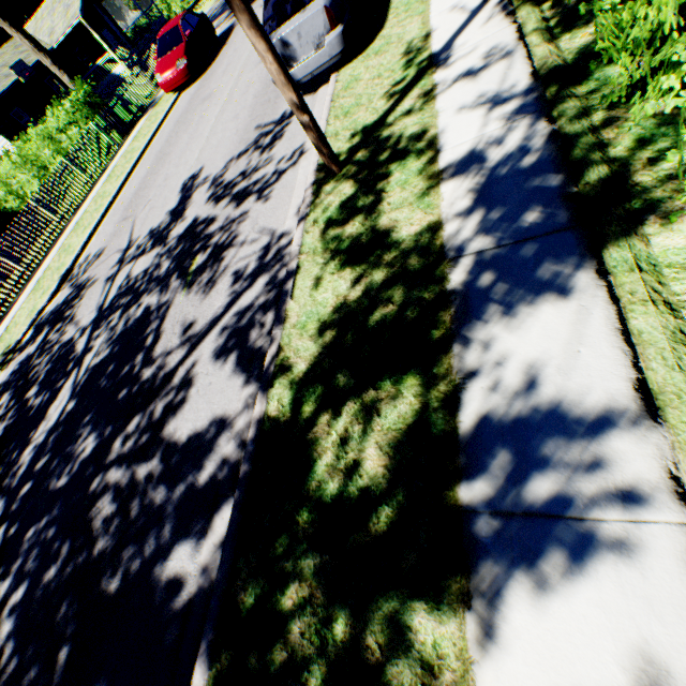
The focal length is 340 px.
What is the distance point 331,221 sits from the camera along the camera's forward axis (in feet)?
15.3

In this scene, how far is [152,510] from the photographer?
12.7 feet

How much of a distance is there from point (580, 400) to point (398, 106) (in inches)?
198

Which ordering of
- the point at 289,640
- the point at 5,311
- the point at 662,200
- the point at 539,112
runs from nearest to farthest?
1. the point at 289,640
2. the point at 662,200
3. the point at 539,112
4. the point at 5,311

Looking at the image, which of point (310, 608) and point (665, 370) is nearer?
point (665, 370)

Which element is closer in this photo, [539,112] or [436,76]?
[539,112]

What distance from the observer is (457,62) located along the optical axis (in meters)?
5.02

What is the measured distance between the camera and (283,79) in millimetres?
4133

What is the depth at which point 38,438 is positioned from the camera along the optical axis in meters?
6.05

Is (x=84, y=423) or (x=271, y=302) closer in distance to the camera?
(x=271, y=302)

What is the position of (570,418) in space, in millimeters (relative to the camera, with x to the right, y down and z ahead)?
(1501, 498, 2260)

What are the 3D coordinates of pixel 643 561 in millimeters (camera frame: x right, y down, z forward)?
(1580, 1146, 1803)

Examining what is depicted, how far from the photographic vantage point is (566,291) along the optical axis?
8.76 feet

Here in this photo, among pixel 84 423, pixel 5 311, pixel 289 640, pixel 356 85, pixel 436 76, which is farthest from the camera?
pixel 5 311

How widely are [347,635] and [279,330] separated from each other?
2.89 metres

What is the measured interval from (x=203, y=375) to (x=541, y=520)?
13.3 feet

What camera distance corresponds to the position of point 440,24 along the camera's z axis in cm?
588

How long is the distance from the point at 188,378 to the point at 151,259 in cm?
410

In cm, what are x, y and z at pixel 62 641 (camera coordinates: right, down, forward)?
(-294, 313, 360)

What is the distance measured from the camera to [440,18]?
5980 mm

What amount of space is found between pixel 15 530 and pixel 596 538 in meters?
7.14

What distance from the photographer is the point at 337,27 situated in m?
6.42

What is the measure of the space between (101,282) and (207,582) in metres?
7.93
